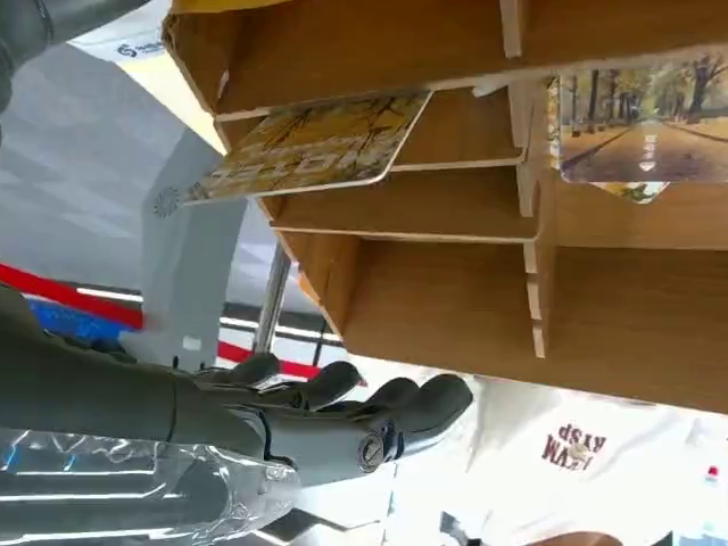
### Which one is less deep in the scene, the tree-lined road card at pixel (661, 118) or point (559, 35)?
That would be point (559, 35).

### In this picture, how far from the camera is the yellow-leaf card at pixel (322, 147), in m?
0.11 m or so.

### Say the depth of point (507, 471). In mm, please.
Point (507, 471) sits about 638 mm away.

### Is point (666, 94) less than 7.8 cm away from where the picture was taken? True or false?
false

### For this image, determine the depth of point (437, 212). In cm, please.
Somewhere near 16 cm.

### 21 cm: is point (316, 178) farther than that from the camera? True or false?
false

